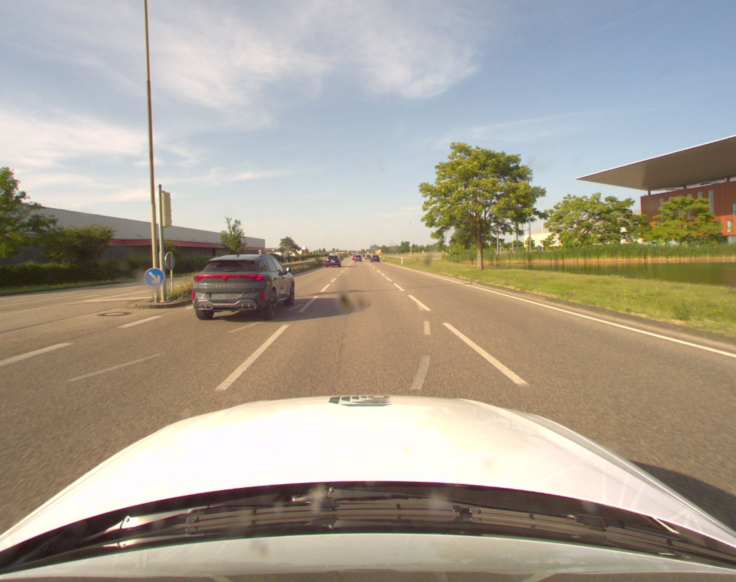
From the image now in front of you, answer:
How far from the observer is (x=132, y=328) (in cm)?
802

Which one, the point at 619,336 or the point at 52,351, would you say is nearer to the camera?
the point at 52,351

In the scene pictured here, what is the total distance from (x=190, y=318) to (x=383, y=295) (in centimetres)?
821

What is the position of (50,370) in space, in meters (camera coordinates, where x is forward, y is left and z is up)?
(5.07, 4.35, -1.06)

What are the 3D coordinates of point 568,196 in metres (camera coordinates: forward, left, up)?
(65.58, -35.14, 16.47)

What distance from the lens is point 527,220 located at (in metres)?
36.1

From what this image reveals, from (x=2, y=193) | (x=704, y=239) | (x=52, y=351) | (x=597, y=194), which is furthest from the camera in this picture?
(x=597, y=194)

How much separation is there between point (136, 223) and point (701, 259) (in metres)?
86.1

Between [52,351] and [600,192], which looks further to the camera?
[600,192]

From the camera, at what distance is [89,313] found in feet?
32.8

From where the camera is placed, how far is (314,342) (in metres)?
6.68

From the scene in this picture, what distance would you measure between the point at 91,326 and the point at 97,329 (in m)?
0.46

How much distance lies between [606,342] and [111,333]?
9.35m

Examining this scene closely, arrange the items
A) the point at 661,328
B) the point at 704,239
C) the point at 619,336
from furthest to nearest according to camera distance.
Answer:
the point at 704,239 > the point at 661,328 > the point at 619,336

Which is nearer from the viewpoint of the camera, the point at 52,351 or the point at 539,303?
the point at 52,351

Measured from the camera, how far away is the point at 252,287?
24.7ft

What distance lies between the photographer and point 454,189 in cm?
3246

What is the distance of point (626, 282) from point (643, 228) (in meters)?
55.1

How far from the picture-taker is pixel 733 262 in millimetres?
49734

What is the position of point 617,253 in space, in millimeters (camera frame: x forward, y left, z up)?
(54670, -35659, 5411)

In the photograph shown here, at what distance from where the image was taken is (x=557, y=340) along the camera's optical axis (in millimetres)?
6803

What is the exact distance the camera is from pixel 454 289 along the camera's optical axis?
54.9 feet

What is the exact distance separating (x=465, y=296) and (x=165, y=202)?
10928mm
